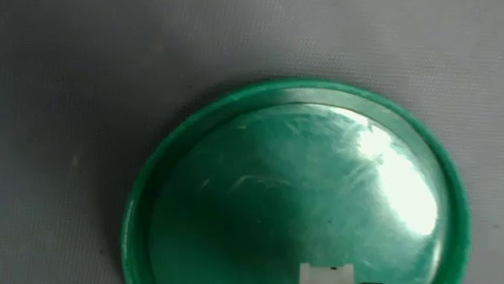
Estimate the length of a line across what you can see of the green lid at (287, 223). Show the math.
Actual size ≈ 8.9 cm
Opposite edges: (121, 258), (463, 188)
Size in pixels = √((463 − 121)² + (258 − 188)²) = 349 px
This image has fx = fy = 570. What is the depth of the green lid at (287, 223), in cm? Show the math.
Distance = focal length × actual size ÷ size in pixels = 570 × 8.9 ÷ 349 = 14.5 cm
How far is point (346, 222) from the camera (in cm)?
15.0
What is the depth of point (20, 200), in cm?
14.4
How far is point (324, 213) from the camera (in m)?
0.149
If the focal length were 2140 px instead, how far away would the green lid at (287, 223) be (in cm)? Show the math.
Distance = focal length × actual size ÷ size in pixels = 2140 × 8.9 ÷ 349 = 54.6 cm
